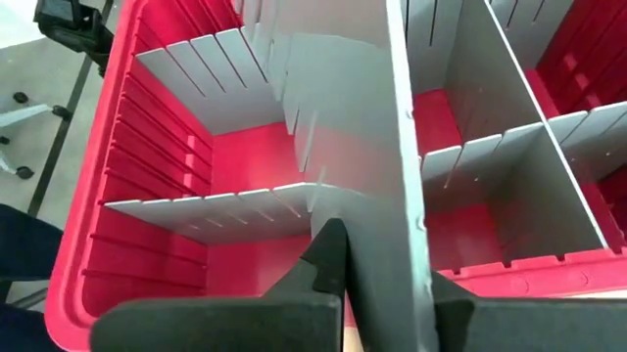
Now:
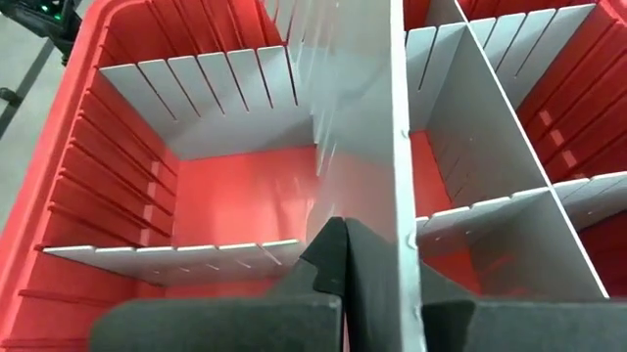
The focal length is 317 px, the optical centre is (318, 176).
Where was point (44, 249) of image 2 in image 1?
[105, 204]
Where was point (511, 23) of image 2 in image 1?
out of view
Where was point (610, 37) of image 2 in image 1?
out of view
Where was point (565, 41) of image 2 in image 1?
out of view
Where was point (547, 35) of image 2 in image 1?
out of view
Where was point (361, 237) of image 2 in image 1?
on the gripper
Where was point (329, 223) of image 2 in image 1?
on the gripper
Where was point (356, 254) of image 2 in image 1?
on the gripper
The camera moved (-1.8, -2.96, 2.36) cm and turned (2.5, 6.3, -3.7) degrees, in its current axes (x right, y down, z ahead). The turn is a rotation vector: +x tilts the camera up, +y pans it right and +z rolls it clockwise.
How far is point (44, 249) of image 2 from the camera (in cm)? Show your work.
Match in image 1: (105, 204)
Lens distortion: small
Corrected for the turn = (105, 204) rotated by (-2.5, -6.3, 3.7) degrees = (47, 205)
Shift in y = 205 − 249 = -44 px
Pixels from centre = 205 − 176 = 29 px
Depth = (focal length × move down − pixels from centre × move ahead) ÷ shift = (317 × (-2.96) − 29 × 2.36) ÷ (-44) = (-938.32 − 68.44) ÷ (-44) = -1006.76 ÷ (-44) = 22.9 cm
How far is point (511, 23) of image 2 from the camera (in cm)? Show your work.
Match in image 1: out of view, so can't triangulate
Depth ≈ 32.5 cm
